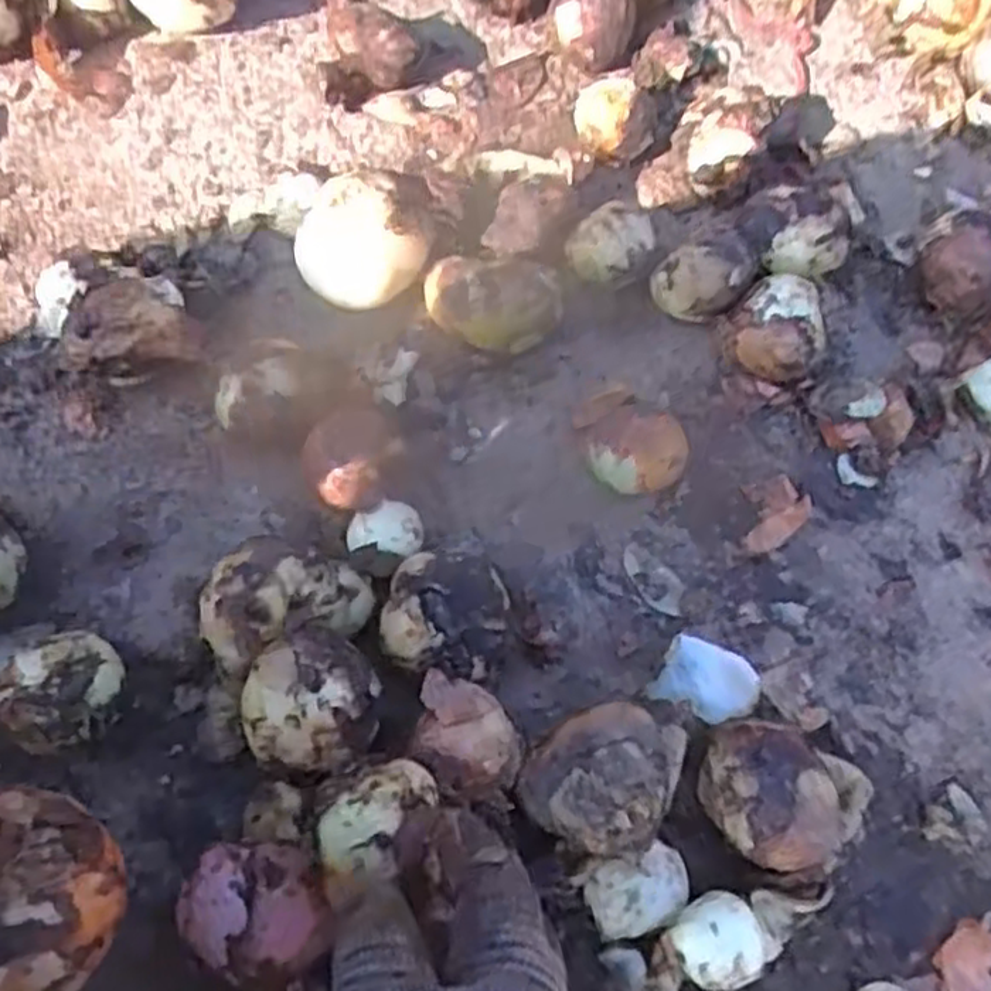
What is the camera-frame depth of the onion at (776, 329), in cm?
55.4
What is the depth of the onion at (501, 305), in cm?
56.4
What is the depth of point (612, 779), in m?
0.407
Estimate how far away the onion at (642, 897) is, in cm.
44.2
